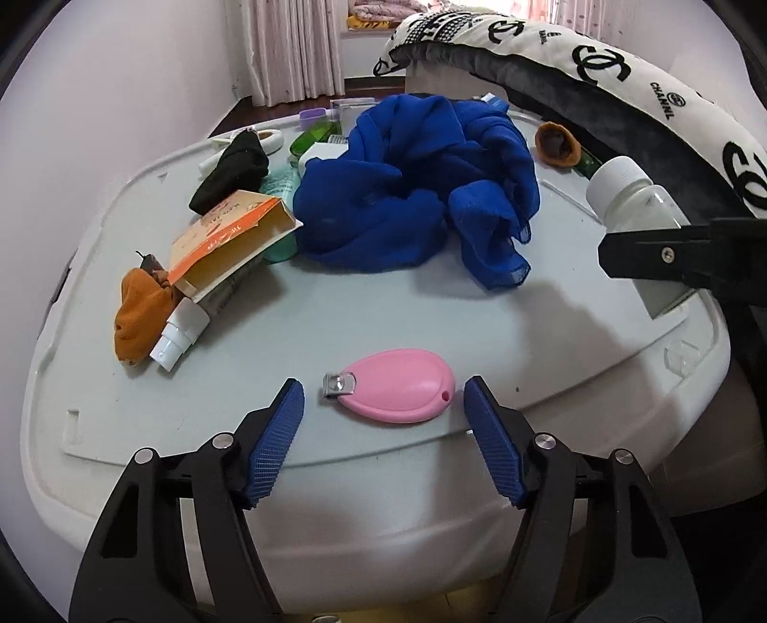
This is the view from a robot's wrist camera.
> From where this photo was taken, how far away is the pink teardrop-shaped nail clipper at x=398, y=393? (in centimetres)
Around 11.2 cm.
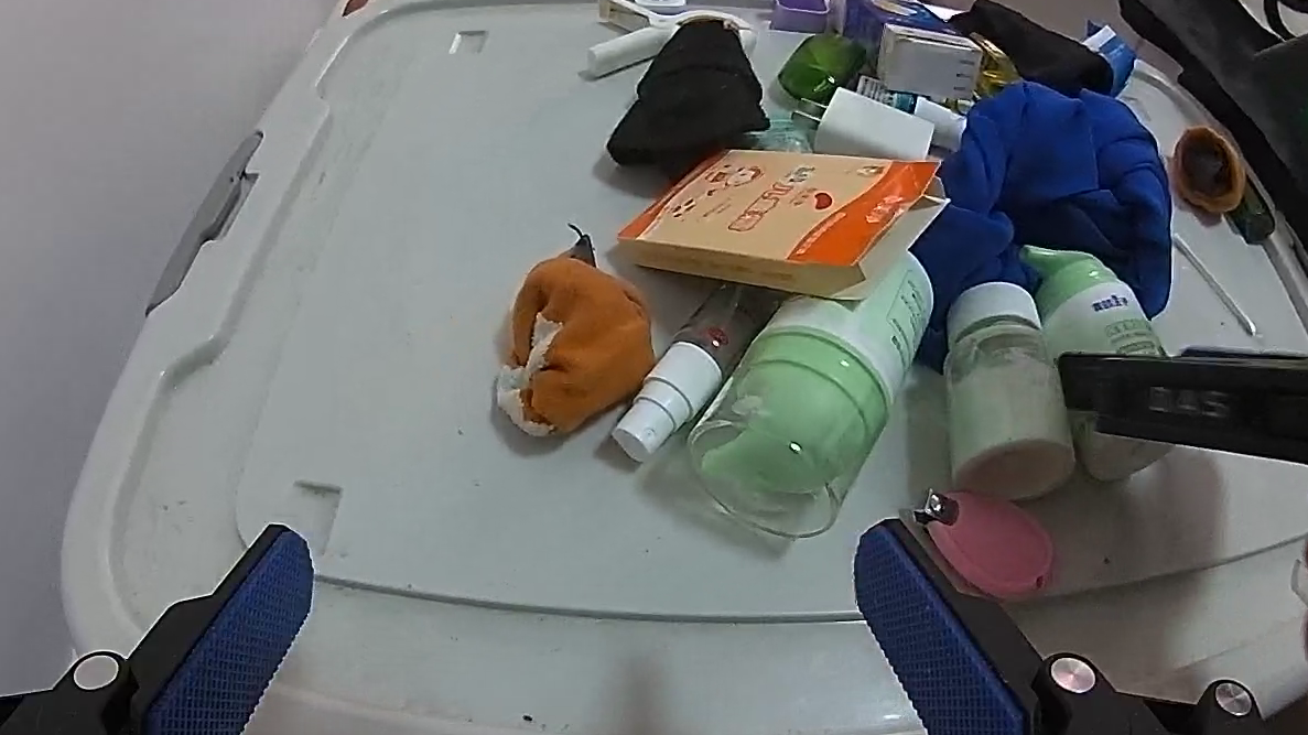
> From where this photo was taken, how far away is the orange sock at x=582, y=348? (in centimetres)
Around 19.9 cm.
